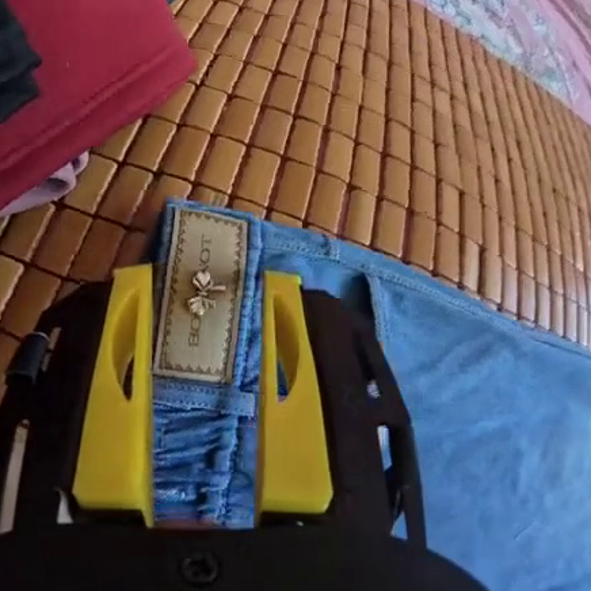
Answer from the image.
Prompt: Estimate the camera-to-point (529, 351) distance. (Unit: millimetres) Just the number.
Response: 334

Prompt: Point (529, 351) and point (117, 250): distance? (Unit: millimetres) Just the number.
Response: 366

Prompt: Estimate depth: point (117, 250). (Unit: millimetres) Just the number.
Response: 228

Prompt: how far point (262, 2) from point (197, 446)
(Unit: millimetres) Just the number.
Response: 430

